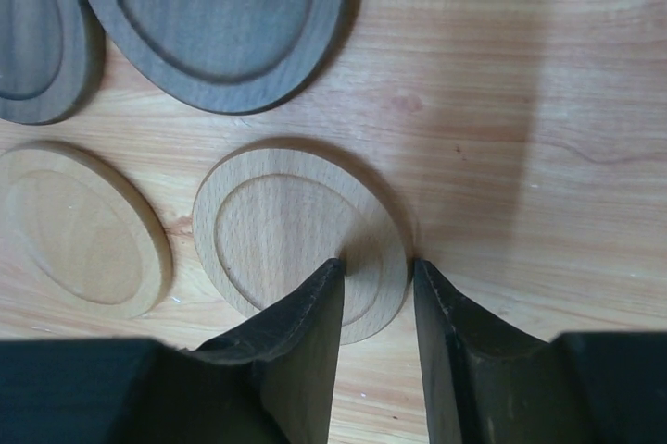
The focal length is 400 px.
Operator: Along the line the hand is pointing, how far ahead of the fingertips does the pale wooden coaster at x=286, y=213 lie?
Robot: 1.6 centimetres
Operator: Sideways move to line up with the pale wooden coaster at x=286, y=213, please.
Robot: Left by 3.0 centimetres
